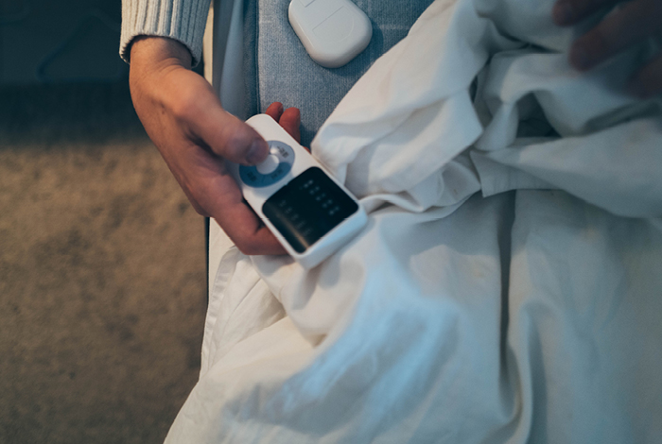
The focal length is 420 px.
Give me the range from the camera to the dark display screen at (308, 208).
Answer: about 0.306 m
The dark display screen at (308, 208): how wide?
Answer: about 0.047 m
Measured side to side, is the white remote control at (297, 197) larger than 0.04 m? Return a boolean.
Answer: true
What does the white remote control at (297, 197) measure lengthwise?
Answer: about 0.116 m
